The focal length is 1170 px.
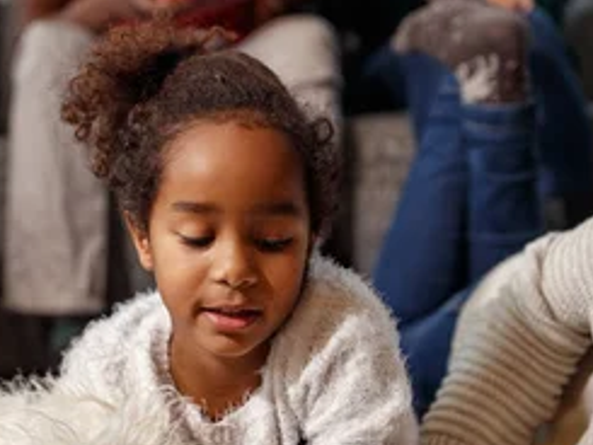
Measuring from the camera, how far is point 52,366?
2162mm

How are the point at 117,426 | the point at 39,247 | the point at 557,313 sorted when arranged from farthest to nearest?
the point at 39,247 → the point at 557,313 → the point at 117,426

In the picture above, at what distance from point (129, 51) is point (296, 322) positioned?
12.0 inches

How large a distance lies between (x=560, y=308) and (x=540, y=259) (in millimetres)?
76

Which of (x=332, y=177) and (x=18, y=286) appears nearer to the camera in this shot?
(x=332, y=177)

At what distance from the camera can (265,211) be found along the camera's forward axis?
102cm

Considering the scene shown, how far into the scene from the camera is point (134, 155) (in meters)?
1.10

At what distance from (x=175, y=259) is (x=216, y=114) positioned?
13 cm

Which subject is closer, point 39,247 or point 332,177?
point 332,177

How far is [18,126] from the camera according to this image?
202 cm

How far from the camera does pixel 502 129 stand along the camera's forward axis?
5.40 feet

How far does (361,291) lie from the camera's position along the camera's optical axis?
3.70 ft

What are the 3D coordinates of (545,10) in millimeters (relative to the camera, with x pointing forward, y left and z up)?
(2228, -470, 400)

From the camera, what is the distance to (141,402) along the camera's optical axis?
1079 millimetres

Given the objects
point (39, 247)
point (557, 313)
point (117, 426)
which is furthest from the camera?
point (39, 247)

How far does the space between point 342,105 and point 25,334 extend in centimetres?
75

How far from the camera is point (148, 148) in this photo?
1.08 meters

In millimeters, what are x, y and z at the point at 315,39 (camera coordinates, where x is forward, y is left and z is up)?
(2001, -33, 312)

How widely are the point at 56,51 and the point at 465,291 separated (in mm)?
891

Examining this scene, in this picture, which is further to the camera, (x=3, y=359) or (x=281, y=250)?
(x=3, y=359)

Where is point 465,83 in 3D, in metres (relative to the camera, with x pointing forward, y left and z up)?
(1.70, -0.24, 0.20)

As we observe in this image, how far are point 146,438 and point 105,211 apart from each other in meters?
1.04

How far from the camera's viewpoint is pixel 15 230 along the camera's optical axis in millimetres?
2022
